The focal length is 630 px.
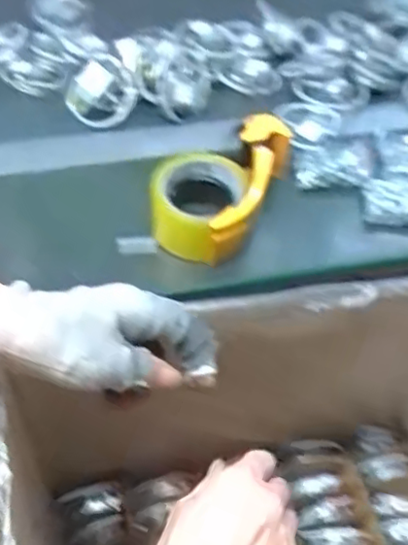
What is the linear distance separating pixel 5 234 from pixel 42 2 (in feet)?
1.393

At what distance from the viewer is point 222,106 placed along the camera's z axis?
81.1 cm

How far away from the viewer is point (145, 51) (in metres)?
0.791

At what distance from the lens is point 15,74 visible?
0.825 metres

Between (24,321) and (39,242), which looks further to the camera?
(39,242)

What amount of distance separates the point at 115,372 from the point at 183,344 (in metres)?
0.052

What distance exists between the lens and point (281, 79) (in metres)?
0.840

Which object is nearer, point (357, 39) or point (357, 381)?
point (357, 381)

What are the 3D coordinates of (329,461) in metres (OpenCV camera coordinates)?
(0.147, 0.221, 0.709)

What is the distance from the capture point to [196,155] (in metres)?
0.700

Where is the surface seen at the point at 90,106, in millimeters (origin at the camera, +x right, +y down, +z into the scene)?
(-135, -195, 788)

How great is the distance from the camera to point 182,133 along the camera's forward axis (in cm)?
77.6

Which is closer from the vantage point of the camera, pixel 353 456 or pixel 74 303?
pixel 74 303

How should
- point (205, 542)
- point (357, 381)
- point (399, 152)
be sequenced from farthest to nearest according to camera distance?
point (399, 152)
point (357, 381)
point (205, 542)

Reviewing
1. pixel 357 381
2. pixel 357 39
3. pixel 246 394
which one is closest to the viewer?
pixel 357 381

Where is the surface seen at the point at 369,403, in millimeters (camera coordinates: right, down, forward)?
(169, 134, 627)

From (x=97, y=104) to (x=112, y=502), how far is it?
1.530 feet

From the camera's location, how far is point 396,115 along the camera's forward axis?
82.9 cm

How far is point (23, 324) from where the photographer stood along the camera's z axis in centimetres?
34.6

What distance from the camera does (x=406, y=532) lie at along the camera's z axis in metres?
0.660

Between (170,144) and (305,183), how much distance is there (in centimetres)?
16.6

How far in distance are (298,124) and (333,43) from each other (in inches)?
7.03

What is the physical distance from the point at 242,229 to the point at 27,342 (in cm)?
31.9
